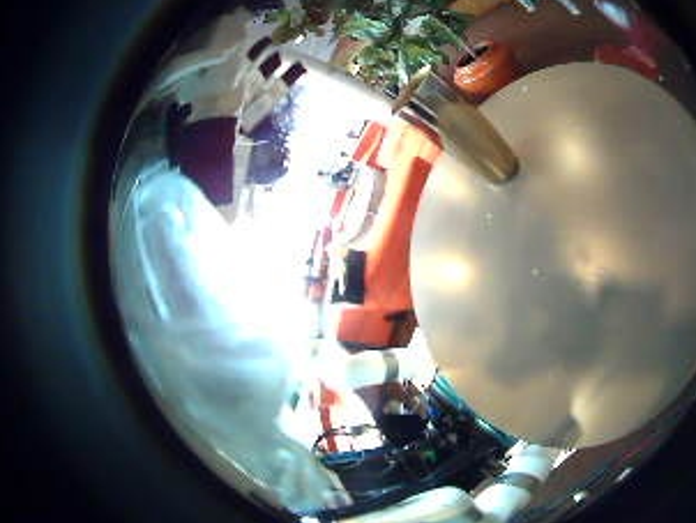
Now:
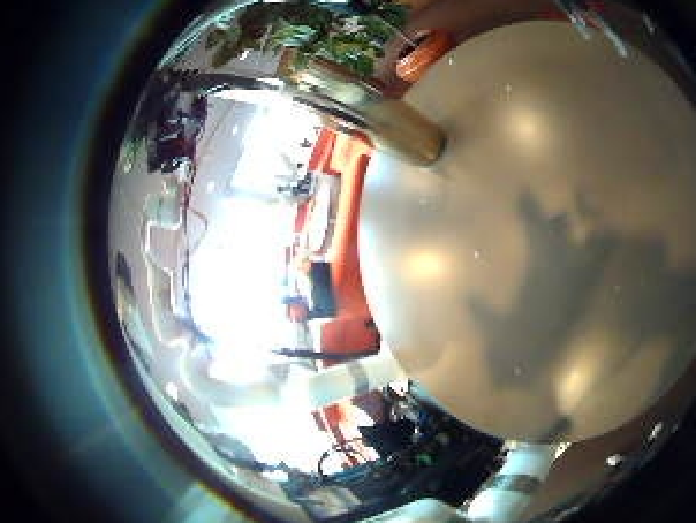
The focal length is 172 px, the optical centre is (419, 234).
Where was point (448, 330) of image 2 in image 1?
[493, 335]
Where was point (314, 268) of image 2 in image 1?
[351, 255]
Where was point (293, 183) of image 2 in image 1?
[334, 169]
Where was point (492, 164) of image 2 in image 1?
[557, 196]
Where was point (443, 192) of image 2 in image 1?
[509, 212]
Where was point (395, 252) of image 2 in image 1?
[451, 258]
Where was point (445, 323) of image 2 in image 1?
[492, 328]
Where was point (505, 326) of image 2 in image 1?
[547, 336]
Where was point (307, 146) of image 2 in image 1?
[354, 137]
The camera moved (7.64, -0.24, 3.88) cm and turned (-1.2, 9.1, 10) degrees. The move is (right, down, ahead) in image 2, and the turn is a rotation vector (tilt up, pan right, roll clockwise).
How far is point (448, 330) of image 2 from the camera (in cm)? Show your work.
Same point in image 1: (493, 335)
Lens distortion: too large to triangulate
Depth: about 27.4 cm
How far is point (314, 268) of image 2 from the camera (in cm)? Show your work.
Same point in image 1: (351, 255)
Lens distortion: too large to triangulate
Depth: about 100.1 cm
